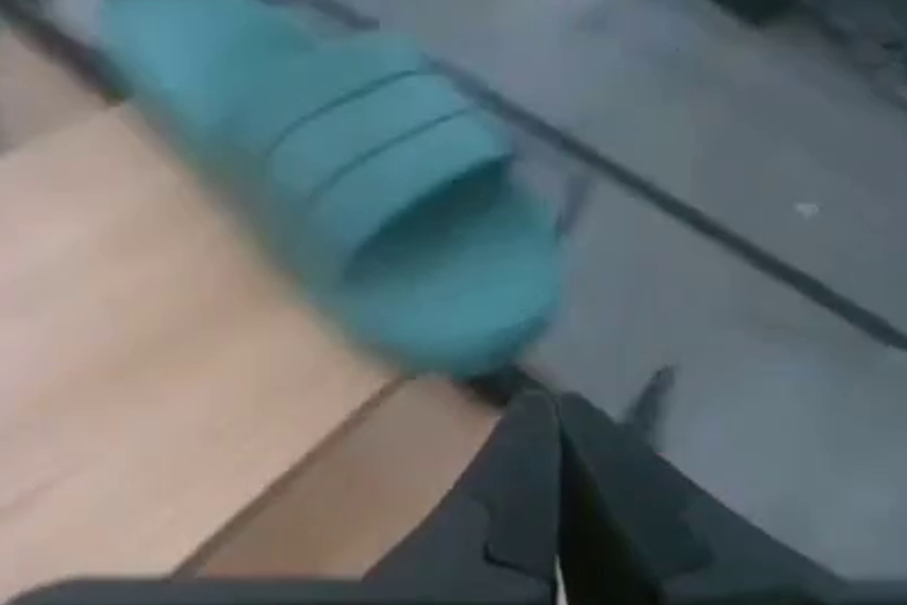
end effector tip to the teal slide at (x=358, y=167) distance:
0.180 m
